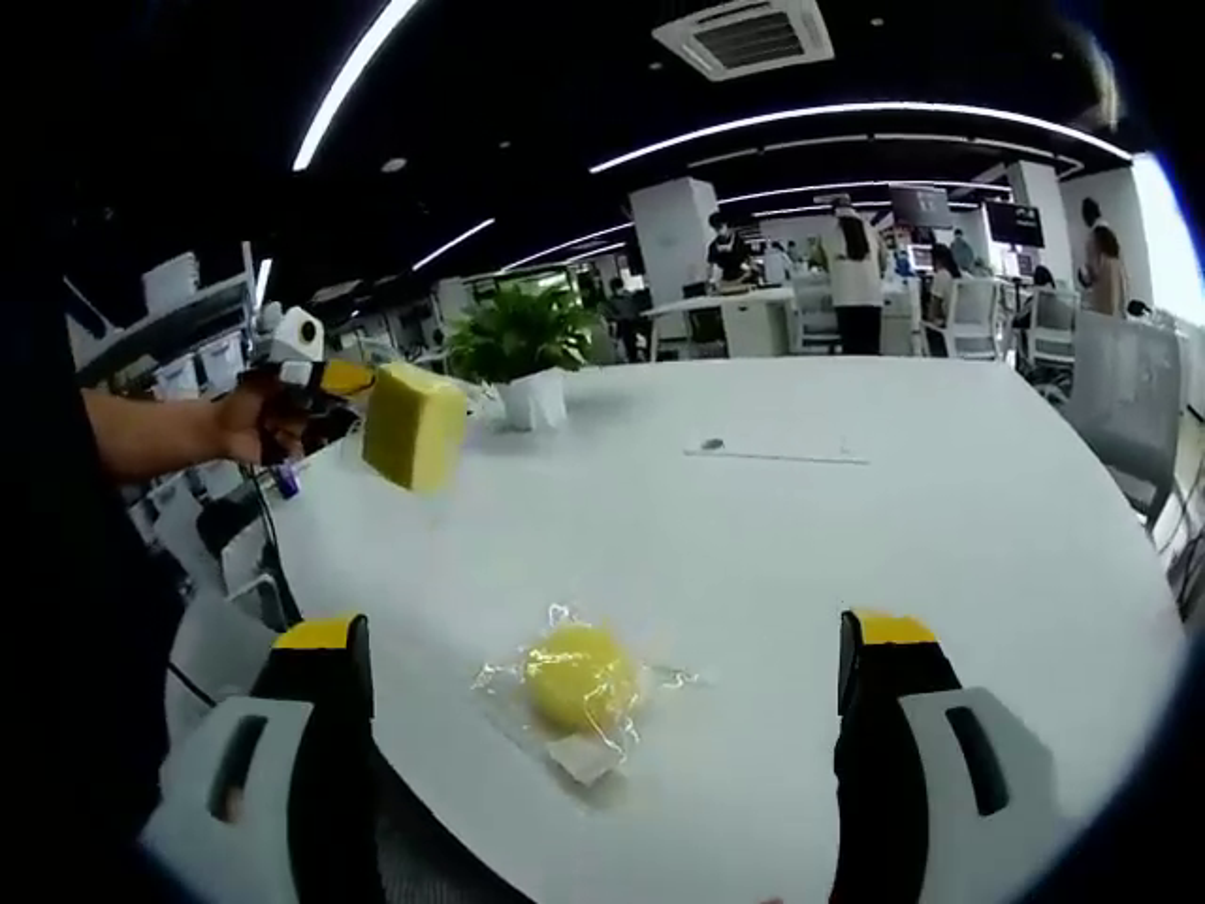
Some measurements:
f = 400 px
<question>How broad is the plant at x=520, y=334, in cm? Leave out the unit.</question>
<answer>18.4</answer>
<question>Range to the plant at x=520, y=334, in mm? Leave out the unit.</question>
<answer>795</answer>
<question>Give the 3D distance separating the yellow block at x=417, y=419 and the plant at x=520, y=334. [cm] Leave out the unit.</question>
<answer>57.4</answer>
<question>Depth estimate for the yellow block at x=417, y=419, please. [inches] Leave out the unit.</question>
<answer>10.4</answer>
